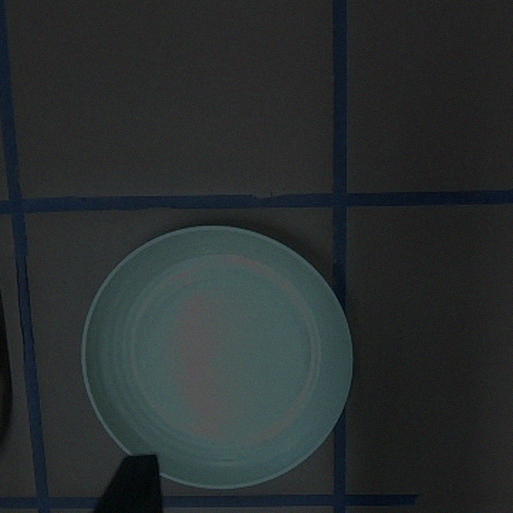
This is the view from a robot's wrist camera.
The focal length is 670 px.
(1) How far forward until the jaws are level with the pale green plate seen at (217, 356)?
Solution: 329 mm.
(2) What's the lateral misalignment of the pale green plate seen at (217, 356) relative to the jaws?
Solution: Left by 88 mm.
